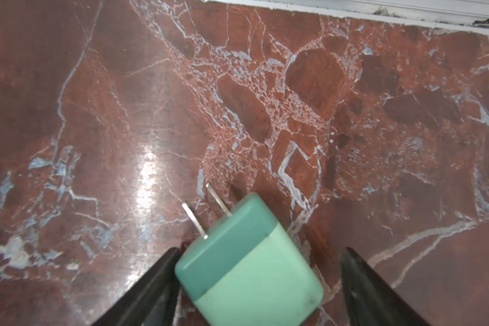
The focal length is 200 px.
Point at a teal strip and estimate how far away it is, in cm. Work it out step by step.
Location: (214, 254)
Edge pixels: (209, 230), (238, 262)
Span in the image = √((238 - 209)² + (262 - 230)²) = 43 px
True span ≈ 1.6 cm
Distance from the camera = focal length × true span / span in the image = 200 × 1.6 / 43 = 7.4 cm
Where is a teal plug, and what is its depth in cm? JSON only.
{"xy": [248, 279], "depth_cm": 7.6}
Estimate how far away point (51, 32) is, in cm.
10.9
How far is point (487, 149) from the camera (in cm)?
11.8
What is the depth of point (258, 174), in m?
0.11
